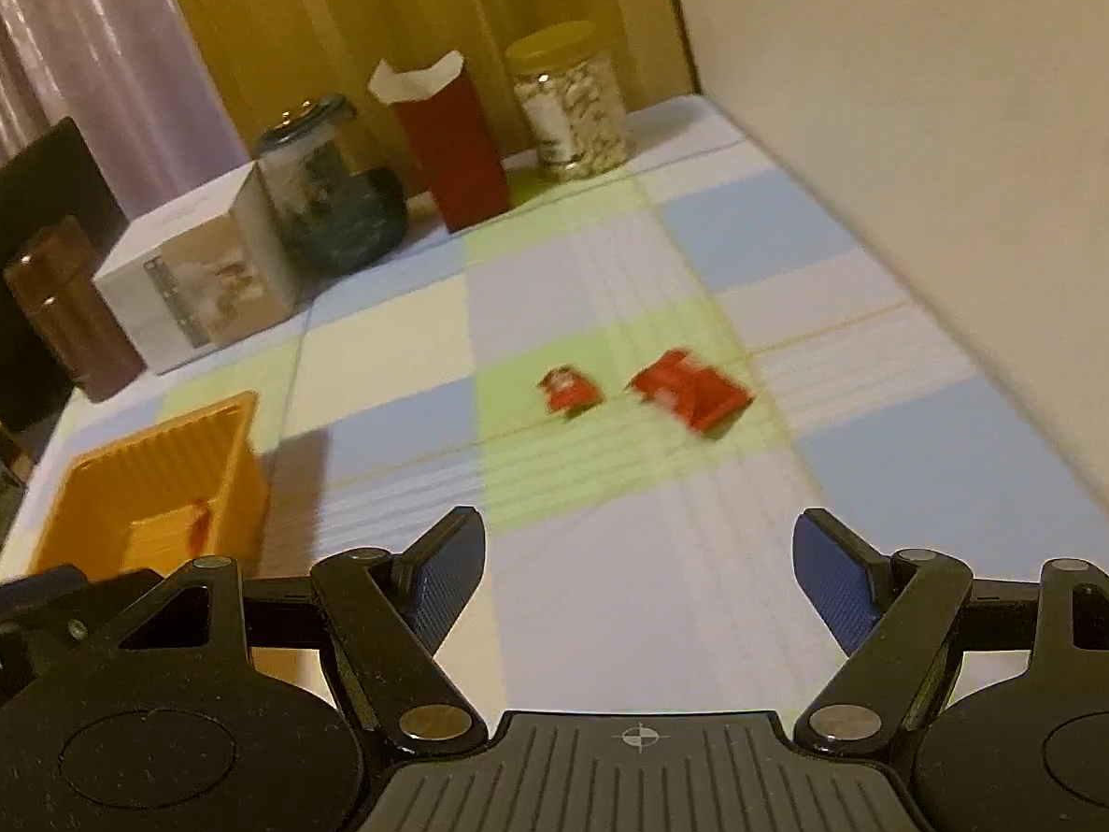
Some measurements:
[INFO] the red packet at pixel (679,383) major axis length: 0.054 metres
